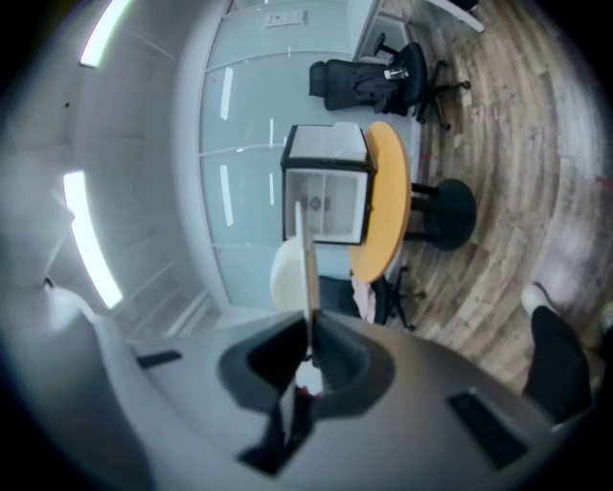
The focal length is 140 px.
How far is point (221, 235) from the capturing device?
1.581 metres

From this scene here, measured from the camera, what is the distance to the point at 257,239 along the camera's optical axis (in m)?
1.549

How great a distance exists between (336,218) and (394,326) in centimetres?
142.3

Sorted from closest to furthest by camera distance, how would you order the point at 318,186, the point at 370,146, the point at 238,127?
the point at 370,146, the point at 318,186, the point at 238,127

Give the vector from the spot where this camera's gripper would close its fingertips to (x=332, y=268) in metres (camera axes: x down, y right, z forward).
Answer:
(0.224, 0.276, 1.446)

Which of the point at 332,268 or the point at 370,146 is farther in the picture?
the point at 332,268

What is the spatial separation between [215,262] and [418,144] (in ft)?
8.792

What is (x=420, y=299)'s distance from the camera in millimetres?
1030

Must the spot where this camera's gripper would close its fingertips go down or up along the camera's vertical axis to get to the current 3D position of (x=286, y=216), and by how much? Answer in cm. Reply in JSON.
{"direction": "up", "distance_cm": 19.3}

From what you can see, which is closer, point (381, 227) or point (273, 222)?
point (381, 227)

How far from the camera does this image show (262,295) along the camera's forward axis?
1878 mm

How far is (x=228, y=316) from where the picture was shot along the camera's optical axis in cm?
207.5

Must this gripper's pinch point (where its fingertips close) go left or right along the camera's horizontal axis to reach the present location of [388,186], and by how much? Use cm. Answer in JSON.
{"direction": "right", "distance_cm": 32.8}

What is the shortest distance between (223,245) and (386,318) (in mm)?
1924

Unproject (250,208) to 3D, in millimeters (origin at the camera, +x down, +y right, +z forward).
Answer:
(-355, -600, 1421)

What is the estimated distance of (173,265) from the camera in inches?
69.32

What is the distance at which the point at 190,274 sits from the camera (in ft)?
6.183

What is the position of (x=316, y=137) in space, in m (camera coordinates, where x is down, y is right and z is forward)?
(-0.568, 0.045, 0.679)

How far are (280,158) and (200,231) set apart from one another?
1.329 m

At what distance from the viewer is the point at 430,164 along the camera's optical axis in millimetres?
944

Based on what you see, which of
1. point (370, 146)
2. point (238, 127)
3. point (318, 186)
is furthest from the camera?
point (238, 127)

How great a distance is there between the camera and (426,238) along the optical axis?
855mm

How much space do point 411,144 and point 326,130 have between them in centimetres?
97.4

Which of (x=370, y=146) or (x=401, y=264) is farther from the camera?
(x=401, y=264)

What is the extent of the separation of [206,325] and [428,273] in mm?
3002

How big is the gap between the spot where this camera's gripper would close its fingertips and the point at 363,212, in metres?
0.691

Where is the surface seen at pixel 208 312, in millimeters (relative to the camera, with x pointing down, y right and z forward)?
(1189, -1710, 2046)
